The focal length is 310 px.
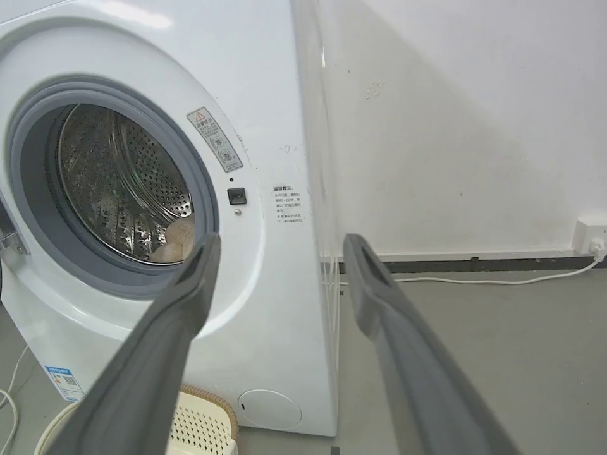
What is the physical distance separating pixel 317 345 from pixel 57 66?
0.50 meters

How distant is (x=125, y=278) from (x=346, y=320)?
0.56 m

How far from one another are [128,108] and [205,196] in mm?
138

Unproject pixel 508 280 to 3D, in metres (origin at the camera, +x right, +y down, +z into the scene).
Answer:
(0.561, 0.146, 0.903)

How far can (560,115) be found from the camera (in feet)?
2.53

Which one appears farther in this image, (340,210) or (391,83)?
(340,210)

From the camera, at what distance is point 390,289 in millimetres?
97

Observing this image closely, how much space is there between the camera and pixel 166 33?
0.972 feet

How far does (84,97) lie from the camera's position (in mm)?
350

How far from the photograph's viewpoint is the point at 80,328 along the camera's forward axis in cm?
51.7

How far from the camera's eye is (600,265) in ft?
2.98

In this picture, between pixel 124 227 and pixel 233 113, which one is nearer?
pixel 233 113

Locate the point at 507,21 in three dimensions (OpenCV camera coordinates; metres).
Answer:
(0.446, -0.452, 0.699)

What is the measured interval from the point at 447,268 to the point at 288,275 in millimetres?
709

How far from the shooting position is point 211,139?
14.07 inches

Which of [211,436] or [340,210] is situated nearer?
[211,436]

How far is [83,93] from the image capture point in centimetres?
34.9
